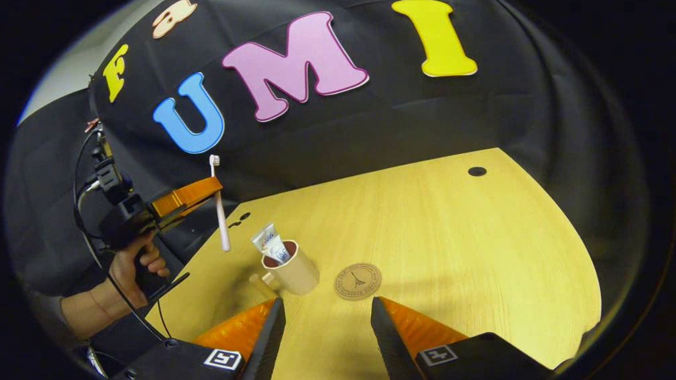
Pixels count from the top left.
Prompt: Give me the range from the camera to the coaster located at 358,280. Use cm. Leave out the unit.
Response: 34.1

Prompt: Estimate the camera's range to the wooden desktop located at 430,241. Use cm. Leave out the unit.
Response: 36.4

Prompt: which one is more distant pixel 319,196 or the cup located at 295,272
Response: pixel 319,196

